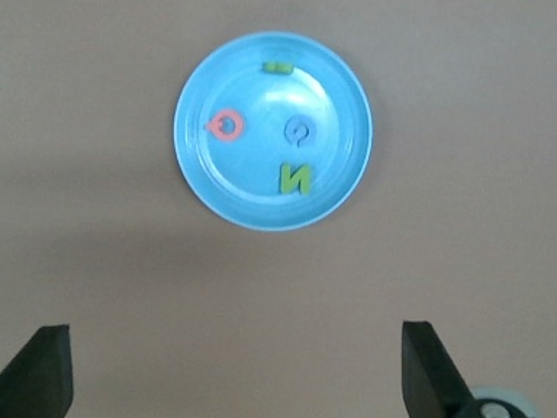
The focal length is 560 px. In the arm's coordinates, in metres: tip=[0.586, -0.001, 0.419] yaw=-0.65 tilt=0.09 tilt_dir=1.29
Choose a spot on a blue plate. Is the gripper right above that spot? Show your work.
Blue plate: pixel (241, 192)
Going straight down, the gripper lands at: (272, 172)
Offset right in the image ≈ -0.031 m
Offset up in the image ≈ -0.020 m
Image right, in the arm's axes = (cos(yaw), sin(yaw)) = (cos(-0.65), sin(-0.65)) = (0.796, -0.605)
Image up, in the arm's axes = (-sin(yaw), cos(yaw)) = (0.605, 0.796)
Move = offset right × image right + offset up × image up = -0.031 × (0.796, -0.605) + (-0.020) × (0.605, 0.796) = (-0.037, 0.003) m
Goal = tip + move = (0.586, -0.001) + (-0.037, 0.003) = (0.549, 0.002) m
Length of the move = √((-0.037)² + 0.003²) = 0.037 m
Lined up (within 0.02 m)? 0.037 ≥ 0.02, so no
